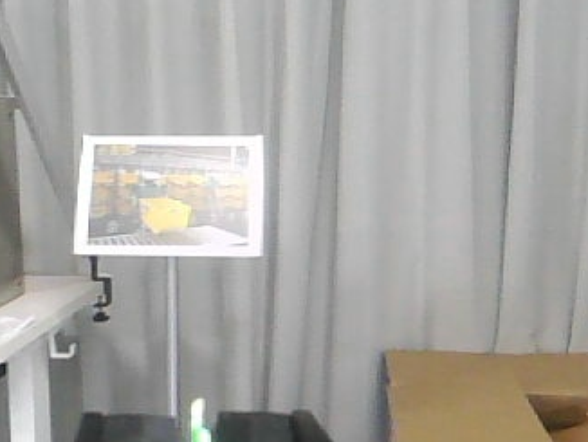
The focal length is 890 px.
Which of the two, pixel [300, 435] or pixel [475, 221], is further from the camera?
A) pixel [300, 435] B) pixel [475, 221]
Answer: B)
Quick one: depth of pixel [132, 24]?
A) 1.8 m B) 3.9 m C) 0.9 m
Answer: A)
Depth to pixel [130, 424], please. Roughly is fine.
Answer: 0.1 m.
How much distance separates the camera from pixel [412, 92]?
A) 1.1 m B) 0.6 m C) 1.9 m
Answer: C)
Camera-to-pixel [561, 251] range?
A) 1.1 m B) 1.9 m
Answer: B)
